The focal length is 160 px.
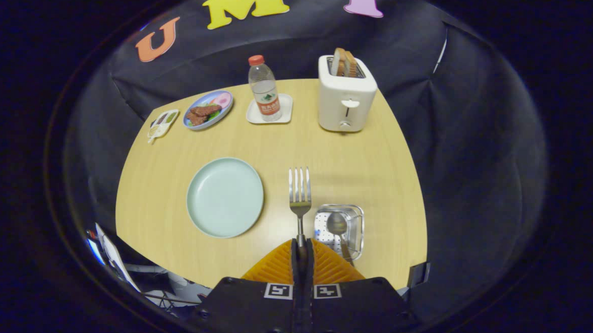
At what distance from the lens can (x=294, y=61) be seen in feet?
1.847

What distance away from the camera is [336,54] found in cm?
31.0

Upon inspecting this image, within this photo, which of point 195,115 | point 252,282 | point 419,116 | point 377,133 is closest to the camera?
point 252,282

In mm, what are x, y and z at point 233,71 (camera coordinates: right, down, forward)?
(-300, -505, 581)

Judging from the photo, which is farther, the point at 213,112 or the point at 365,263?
the point at 213,112

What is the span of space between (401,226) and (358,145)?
0.822 feet

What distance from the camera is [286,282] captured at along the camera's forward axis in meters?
0.069

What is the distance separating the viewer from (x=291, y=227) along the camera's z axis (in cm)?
30.8

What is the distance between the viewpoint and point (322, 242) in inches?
10.75

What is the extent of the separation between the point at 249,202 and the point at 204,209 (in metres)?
0.121

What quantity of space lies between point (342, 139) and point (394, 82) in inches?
22.55

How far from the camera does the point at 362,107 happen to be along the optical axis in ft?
1.017

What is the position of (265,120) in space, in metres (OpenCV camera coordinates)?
(-0.089, -0.152, 0.447)

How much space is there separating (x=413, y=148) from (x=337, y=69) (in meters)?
0.731

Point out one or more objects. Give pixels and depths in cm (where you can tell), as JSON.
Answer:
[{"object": "desk", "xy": [361, 161], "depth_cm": 36.9}, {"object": "small sauce dish", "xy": [162, 123]}, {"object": "white coaster", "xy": [286, 109], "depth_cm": 47.0}, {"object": "pale green plate", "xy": [224, 197], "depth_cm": 34.7}, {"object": "fork", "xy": [299, 192]}, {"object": "wire cutlery holder", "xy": [325, 237]}]

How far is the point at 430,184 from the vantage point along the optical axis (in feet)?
1.950

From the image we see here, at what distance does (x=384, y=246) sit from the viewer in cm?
26.1

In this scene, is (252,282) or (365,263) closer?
(252,282)
